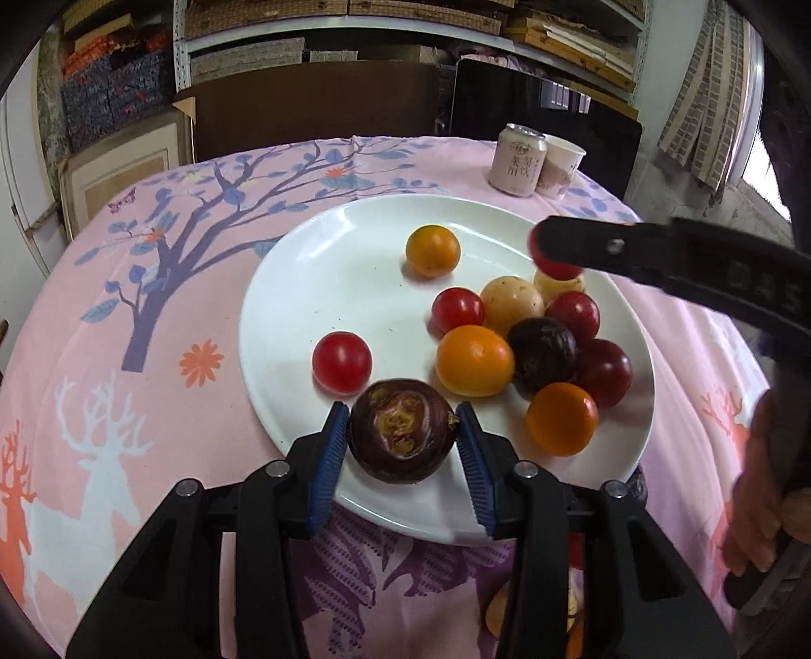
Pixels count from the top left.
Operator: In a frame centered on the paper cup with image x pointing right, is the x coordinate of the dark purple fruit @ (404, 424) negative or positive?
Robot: Negative
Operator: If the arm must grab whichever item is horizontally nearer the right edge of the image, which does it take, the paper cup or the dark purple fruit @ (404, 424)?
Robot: The paper cup
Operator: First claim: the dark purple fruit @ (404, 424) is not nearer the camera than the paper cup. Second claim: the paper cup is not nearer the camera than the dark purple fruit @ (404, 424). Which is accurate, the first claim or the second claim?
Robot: The second claim
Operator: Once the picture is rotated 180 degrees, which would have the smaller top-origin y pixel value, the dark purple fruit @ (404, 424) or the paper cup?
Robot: The dark purple fruit
